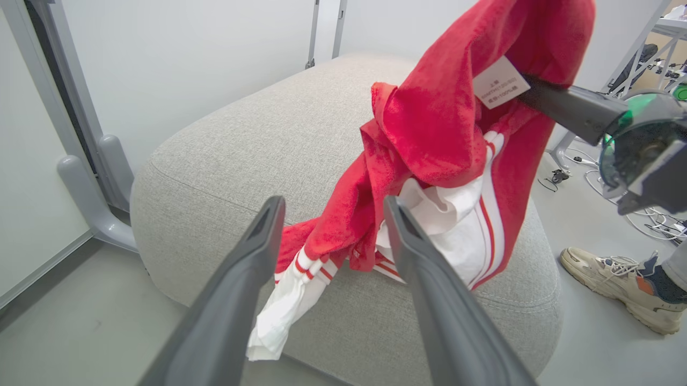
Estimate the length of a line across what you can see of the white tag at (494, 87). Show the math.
Real size ~ 2.6 cm
Edges: (480, 99), (517, 71)
Apparent size = sqrt((517 - 480)**2 + (99 - 71)**2) = 46 px
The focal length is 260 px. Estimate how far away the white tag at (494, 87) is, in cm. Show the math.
Distance from the camera = focal length * real size / apparent size = 260 * 2.6 / 46 = 14.7 cm
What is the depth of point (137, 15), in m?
0.477
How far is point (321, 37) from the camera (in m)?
1.332
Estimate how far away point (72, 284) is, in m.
0.495
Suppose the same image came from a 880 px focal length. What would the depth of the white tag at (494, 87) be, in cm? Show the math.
Distance from the camera = focal length * real size / apparent size = 880 * 2.6 / 46 = 49.7 cm
